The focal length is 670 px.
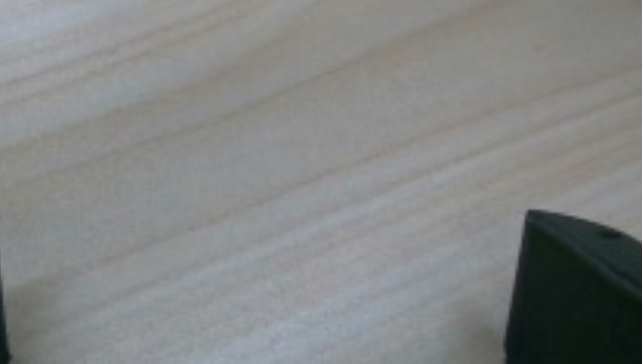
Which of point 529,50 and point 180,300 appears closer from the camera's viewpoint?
point 180,300

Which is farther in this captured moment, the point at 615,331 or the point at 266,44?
the point at 266,44

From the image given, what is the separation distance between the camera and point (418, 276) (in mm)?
140

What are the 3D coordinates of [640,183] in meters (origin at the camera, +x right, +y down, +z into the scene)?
(0.068, 0.001, 0.160)

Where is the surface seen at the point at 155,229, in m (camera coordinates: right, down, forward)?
(-0.035, 0.010, 0.136)

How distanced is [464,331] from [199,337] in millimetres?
52

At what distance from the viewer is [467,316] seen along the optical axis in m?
0.138

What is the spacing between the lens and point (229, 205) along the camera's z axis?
0.142m

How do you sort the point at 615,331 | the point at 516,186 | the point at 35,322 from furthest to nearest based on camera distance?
the point at 516,186
the point at 35,322
the point at 615,331

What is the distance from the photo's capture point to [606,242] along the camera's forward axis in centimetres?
9.4

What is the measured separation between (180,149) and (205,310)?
0.038 m

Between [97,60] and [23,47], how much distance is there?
0.019 m

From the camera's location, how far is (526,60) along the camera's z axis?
173 mm

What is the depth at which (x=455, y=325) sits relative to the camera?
0.447 feet

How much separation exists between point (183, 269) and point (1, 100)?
6.1 cm

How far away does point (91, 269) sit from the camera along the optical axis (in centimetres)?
13.0

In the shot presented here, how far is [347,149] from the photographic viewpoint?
0.502 feet

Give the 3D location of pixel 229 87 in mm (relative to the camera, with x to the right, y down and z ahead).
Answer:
(-22, -22, 157)

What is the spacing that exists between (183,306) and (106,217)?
2.6 centimetres

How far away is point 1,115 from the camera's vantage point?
14.5 cm

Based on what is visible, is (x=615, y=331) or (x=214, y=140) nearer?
(x=615, y=331)

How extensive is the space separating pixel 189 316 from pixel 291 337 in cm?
2.0

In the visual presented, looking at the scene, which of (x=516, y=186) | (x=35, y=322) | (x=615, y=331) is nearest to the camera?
(x=615, y=331)
